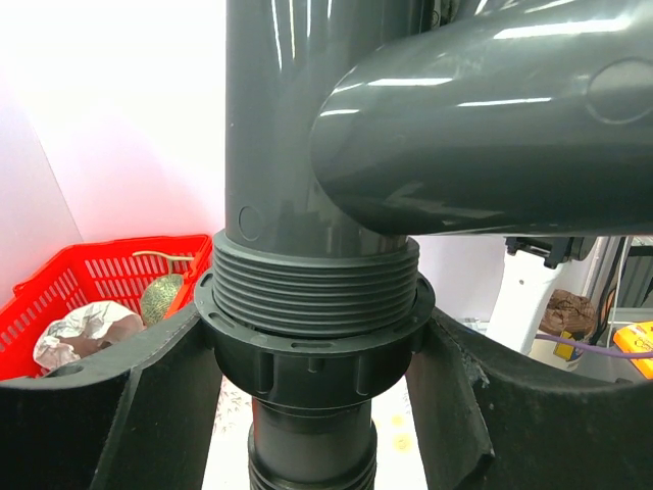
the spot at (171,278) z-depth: 75.6 cm
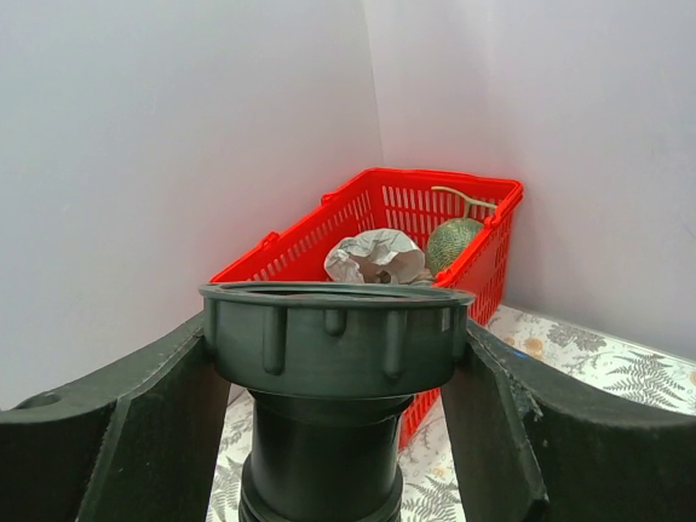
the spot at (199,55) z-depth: 64.2 cm
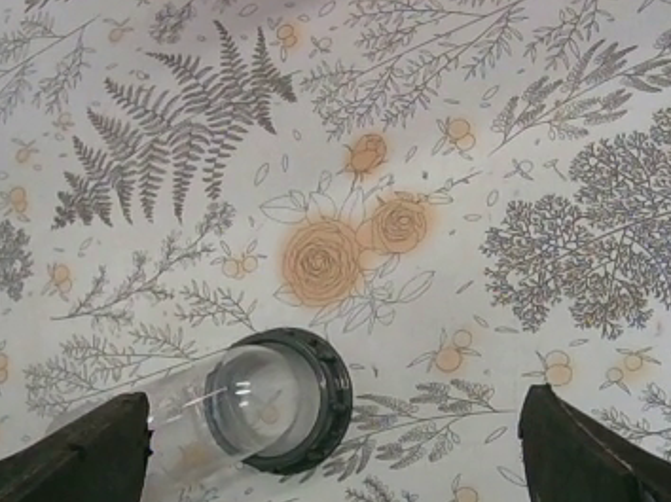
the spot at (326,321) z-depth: 35.1 cm
